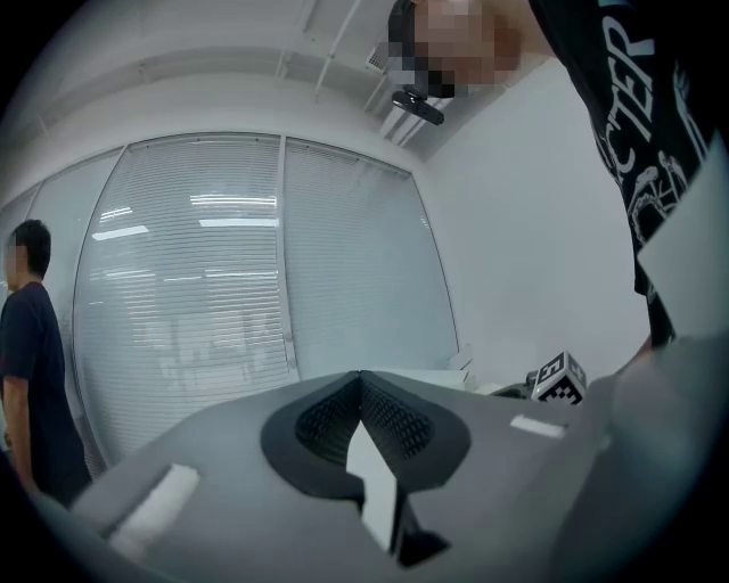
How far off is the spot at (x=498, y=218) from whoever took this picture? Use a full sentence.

The camera is separated from the spot at (x=498, y=218) by 1.01 m.

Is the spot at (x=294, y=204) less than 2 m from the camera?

Yes.

